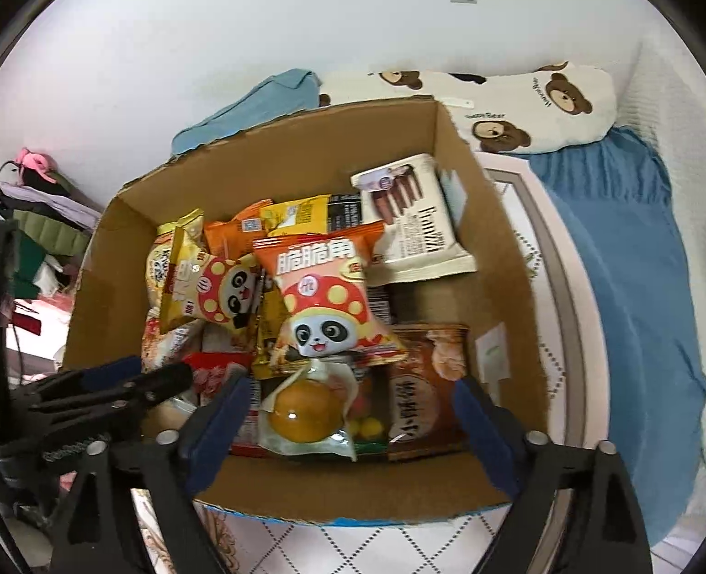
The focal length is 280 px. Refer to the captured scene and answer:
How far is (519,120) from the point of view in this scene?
0.599 m

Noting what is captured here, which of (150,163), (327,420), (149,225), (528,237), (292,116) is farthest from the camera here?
(150,163)

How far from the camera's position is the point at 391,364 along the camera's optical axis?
0.572 feet

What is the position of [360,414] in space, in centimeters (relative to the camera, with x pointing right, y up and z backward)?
(0.5, -7.9, -16.4)

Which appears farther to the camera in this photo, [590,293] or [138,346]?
[138,346]

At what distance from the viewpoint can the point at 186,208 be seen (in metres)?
0.252

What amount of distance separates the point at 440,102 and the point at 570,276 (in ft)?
0.589

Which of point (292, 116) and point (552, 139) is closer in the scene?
point (292, 116)

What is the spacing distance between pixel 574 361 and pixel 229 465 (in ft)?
0.883

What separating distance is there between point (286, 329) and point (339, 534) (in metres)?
0.176

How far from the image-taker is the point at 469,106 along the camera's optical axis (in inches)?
26.40

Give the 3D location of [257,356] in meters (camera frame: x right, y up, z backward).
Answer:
(-0.073, -0.052, -0.202)

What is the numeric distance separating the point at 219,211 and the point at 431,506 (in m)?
0.298

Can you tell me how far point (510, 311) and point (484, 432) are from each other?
7.0 cm

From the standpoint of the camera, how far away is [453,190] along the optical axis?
0.623 ft

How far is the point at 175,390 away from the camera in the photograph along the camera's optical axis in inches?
5.09

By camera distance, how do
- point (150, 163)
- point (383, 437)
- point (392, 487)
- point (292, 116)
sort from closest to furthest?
1. point (392, 487)
2. point (383, 437)
3. point (292, 116)
4. point (150, 163)

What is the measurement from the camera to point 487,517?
14.4cm

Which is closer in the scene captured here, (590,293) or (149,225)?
(590,293)

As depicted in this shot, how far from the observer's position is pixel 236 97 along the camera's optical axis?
2.739 feet

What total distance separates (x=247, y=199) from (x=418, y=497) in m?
0.273

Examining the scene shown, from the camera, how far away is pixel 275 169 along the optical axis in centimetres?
22.8

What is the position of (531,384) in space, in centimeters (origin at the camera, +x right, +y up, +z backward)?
(7.9, -4.2, -10.1)
